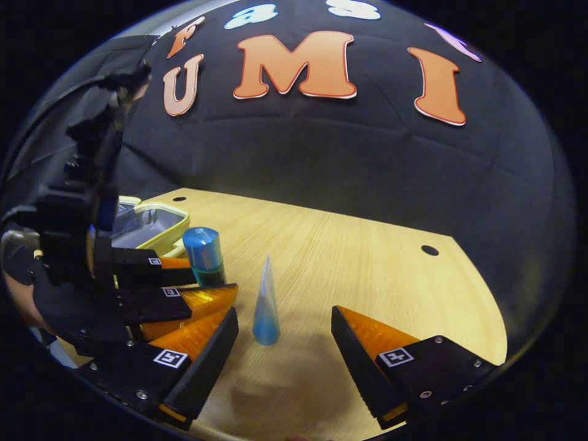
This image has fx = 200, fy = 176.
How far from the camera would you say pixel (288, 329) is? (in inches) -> 8.6 in
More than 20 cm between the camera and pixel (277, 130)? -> yes
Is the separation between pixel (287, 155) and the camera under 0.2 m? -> no
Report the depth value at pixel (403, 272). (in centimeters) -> 33.6 cm
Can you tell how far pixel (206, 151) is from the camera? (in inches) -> 24.3 in
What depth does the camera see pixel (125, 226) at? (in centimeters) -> 35.0 cm
